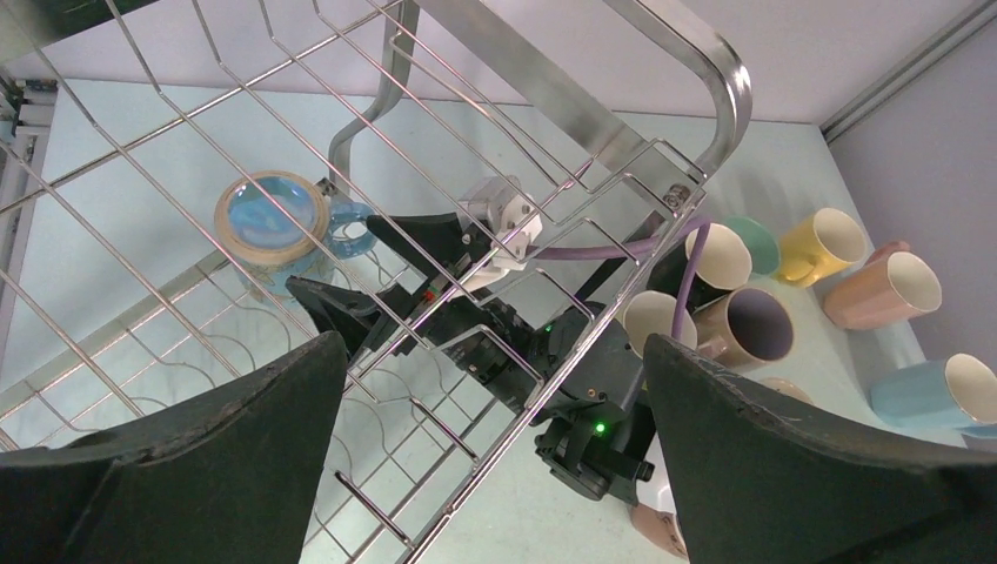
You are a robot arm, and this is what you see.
Q1. Which thirds line would the blue mug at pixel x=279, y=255 have to cross the centre of the frame to reach: right or left?
A1. Right.

Q2. Would turning the camera right swing it away from or toward the rack at pixel x=154, y=347?
A2. Away from.

Q3. Of two statements, 'the blue mug is left of the centre' and 'the blue mug is right of the centre', which is true, the second or the first?
A3. The first.

